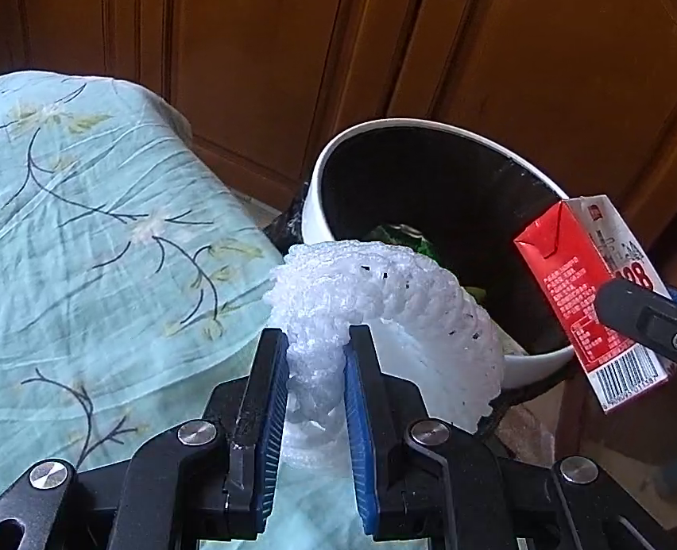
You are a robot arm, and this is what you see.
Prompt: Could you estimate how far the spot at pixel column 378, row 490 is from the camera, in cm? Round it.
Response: 7 cm

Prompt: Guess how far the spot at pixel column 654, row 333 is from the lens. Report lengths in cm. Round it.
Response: 14 cm

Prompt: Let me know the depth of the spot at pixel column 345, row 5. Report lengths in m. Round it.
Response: 0.57 m

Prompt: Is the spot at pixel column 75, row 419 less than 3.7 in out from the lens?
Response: no

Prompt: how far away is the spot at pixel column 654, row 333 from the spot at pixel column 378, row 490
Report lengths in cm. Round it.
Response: 13 cm

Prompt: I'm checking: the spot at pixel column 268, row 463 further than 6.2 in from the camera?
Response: no

